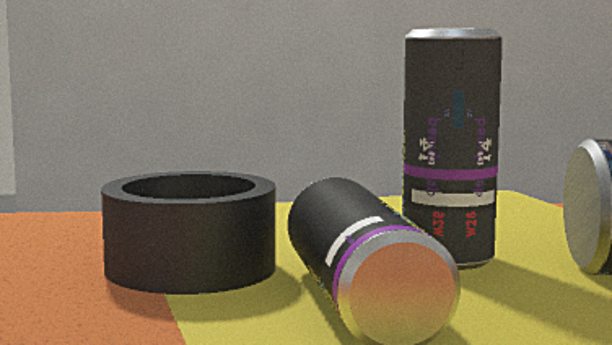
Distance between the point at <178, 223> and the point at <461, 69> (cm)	17.3 cm
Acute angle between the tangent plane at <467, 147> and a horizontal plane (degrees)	90°
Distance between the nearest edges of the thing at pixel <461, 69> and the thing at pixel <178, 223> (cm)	7.5 cm
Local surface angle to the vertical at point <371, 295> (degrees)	0°
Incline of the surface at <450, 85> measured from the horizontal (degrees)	90°
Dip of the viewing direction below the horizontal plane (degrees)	10°
